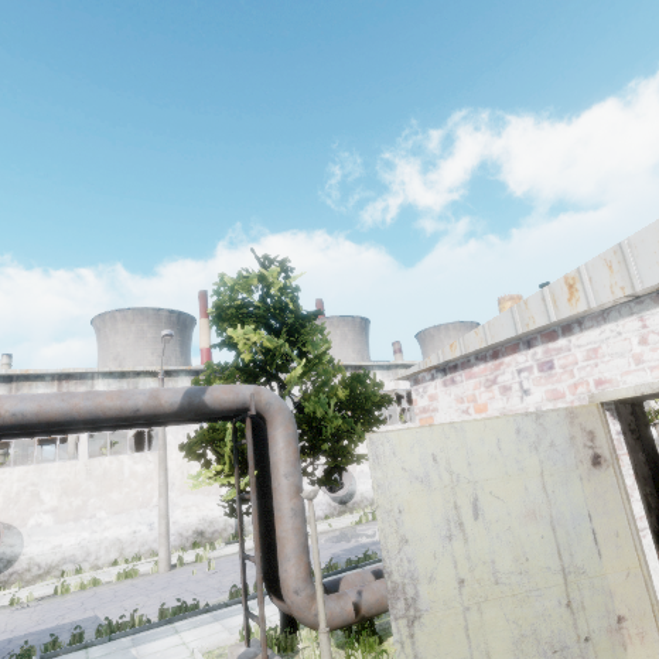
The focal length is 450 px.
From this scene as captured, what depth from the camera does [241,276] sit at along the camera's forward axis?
11.7m

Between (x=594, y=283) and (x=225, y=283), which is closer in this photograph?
(x=594, y=283)

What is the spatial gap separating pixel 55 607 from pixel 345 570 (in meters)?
10.6

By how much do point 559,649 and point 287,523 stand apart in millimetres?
5100

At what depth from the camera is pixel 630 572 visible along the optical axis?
15.0 feet

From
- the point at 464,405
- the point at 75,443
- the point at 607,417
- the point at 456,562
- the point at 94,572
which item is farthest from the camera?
the point at 75,443

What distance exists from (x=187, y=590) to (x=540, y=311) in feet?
53.3

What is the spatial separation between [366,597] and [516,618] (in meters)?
4.99

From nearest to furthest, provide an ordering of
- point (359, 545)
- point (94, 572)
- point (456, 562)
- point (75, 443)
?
point (456, 562), point (359, 545), point (94, 572), point (75, 443)

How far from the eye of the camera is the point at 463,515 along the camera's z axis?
4553 mm

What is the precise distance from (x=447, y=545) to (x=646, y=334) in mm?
3070

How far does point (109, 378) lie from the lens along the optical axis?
2576cm

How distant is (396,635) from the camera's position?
419 centimetres

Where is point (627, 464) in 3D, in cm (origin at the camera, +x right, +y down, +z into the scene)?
(346, 157, 502)

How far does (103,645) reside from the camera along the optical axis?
12.0 m

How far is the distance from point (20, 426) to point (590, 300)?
26.8ft

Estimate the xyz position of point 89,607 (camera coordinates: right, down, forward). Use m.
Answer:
(-8.14, 9.55, 16.15)

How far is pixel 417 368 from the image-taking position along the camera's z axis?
7745 mm

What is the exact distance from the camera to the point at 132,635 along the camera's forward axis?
12.4 m

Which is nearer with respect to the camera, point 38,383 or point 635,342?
point 635,342

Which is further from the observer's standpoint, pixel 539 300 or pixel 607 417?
pixel 539 300

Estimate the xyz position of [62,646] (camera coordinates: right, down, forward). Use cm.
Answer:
(-672, 810, 1204)

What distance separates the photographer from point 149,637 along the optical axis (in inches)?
474
